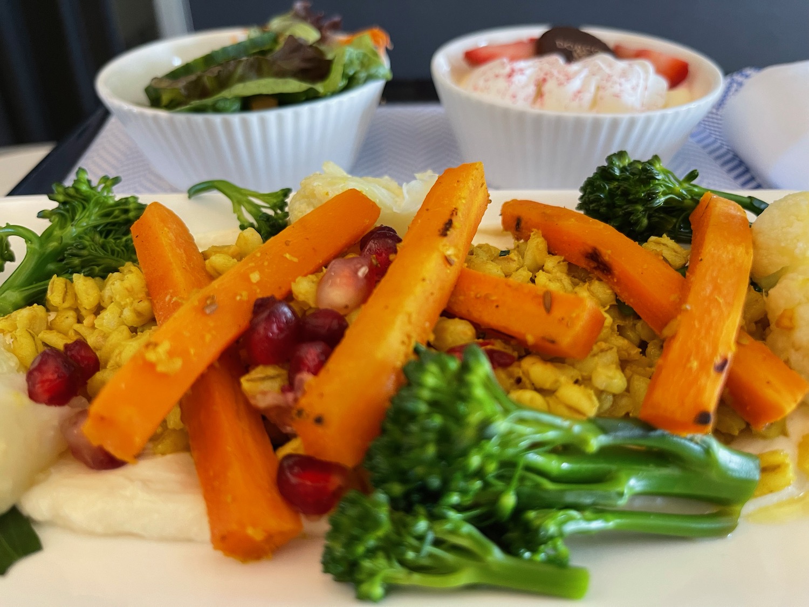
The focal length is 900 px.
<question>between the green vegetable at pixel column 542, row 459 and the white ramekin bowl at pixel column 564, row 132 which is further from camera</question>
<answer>the white ramekin bowl</answer>
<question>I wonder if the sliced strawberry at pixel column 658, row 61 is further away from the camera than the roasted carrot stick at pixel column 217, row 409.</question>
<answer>yes</answer>
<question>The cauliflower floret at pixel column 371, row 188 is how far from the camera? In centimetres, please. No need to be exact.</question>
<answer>approx. 22 cm</answer>
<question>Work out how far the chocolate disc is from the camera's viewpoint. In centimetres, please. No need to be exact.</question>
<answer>approx. 33 cm</answer>
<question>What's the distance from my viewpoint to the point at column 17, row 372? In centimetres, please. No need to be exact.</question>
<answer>approx. 19 cm</answer>
